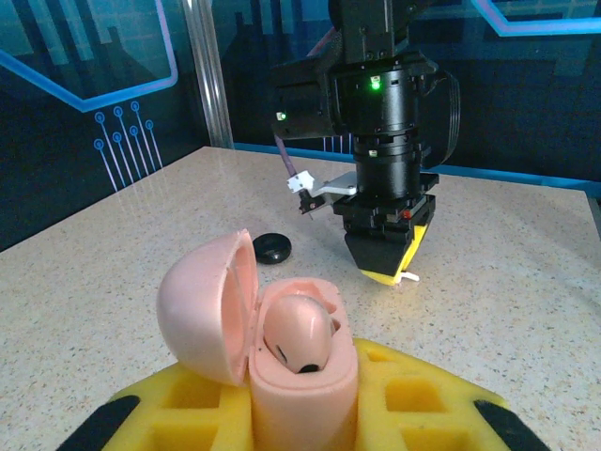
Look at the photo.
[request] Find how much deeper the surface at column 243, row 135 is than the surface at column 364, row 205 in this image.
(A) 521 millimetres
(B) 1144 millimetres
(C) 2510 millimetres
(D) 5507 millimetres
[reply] (A)
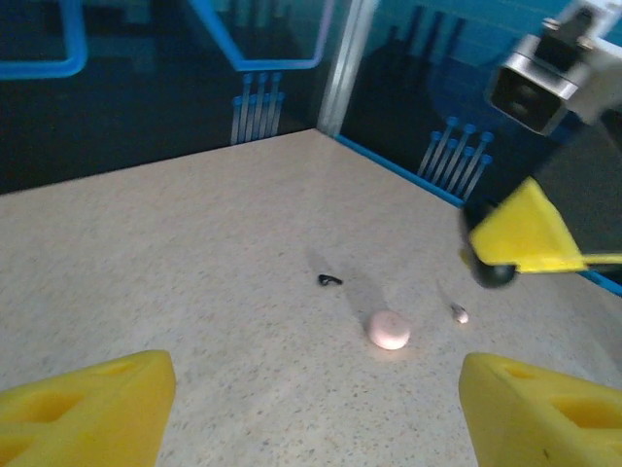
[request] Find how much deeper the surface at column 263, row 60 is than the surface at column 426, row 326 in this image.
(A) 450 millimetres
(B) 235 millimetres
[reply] (B)
